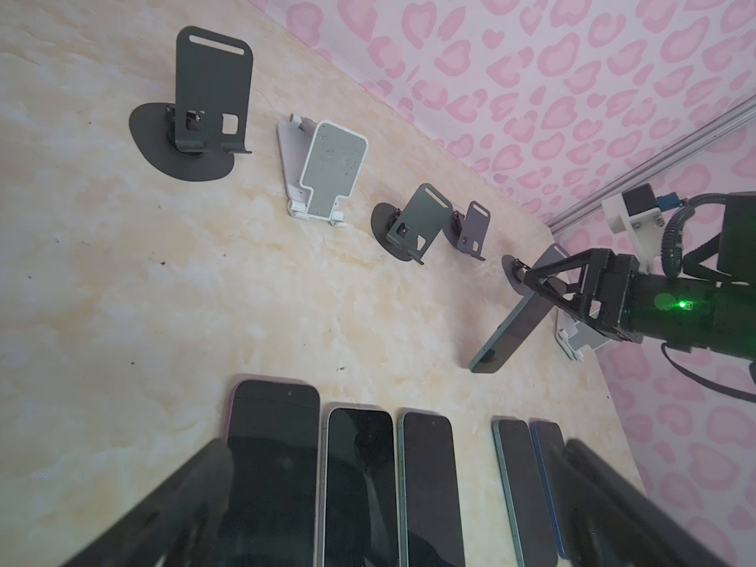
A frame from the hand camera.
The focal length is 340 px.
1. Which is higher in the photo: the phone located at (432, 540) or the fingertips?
The fingertips are higher in the photo.
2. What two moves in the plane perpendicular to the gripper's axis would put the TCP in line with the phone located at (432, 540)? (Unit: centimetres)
In the end effector's frame, pointing the fingers straight at the phone located at (432, 540) calls for a shift of 4 centimetres to the right and 25 centimetres down.
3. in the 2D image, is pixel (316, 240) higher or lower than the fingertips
In the 2D image, pixel (316, 240) appears higher than the fingertips.
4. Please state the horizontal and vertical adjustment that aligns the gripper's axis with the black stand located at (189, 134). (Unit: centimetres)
It's 16 centimetres to the left and 6 centimetres up in the gripper's frame.
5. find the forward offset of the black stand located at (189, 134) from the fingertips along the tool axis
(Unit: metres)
It's 0.23 metres.
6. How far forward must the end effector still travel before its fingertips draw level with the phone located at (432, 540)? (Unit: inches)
The phone located at (432, 540): 4 inches.
